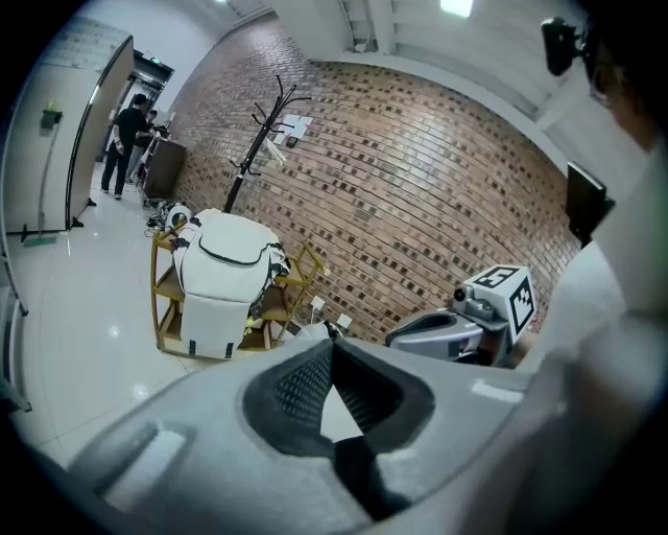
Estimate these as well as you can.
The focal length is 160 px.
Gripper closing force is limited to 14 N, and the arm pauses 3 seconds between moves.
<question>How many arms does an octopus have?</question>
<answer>An octopus has eight arms.</answer>
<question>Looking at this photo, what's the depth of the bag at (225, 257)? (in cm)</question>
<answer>48</answer>
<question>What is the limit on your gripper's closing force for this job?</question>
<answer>My gripper's closing force is limited to 14 N.</answer>
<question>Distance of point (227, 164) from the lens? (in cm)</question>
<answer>132</answer>
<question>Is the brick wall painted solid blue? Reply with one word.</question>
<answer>No</answer>
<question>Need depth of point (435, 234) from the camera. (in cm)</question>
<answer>89</answer>
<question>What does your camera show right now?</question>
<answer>A fisheye view past a grey gripper shows a room with a brick wall, a white backpack on a wooden rack, a black coat stand, a person close by on the right and people standing in the background.</answer>
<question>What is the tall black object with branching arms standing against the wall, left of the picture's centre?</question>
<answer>A coat stand</answer>
